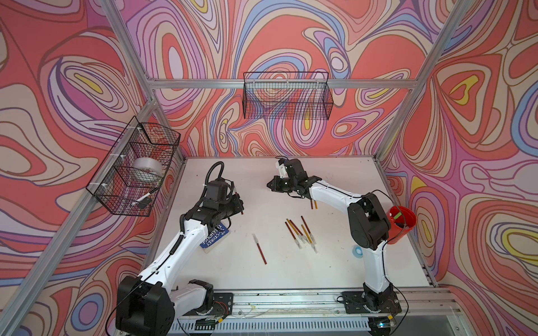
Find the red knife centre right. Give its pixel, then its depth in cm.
(312, 238), 90.6 cm
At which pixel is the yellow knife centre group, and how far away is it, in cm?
(287, 219), 96.7 cm
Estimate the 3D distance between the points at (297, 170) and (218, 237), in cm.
45.0
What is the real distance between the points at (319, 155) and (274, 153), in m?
0.279
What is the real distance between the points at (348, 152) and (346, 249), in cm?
61.6
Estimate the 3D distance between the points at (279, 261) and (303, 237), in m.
0.148
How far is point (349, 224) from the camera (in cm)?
57.2
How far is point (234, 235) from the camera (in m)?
0.920
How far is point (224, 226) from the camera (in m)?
0.936
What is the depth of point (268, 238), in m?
0.906
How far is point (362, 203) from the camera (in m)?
0.580
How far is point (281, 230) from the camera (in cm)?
93.7
